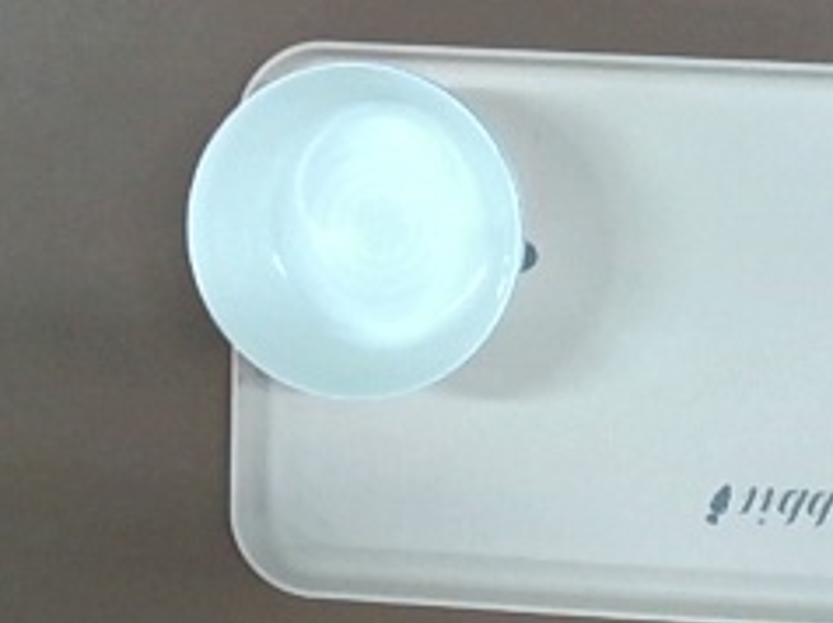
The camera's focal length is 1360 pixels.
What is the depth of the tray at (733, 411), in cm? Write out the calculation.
Real size ≈ 21.8 cm
Edges: (615, 614), (647, 62)
Size in the image = √((647 - 615)² + (614 - 62)²) = 553 px
Depth = focal length × real size / size in the image = 1360 × 21.8 / 553 = 53.6 cm
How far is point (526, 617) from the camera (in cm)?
54.6
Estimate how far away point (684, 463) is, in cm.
53.5
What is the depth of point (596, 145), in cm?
52.3
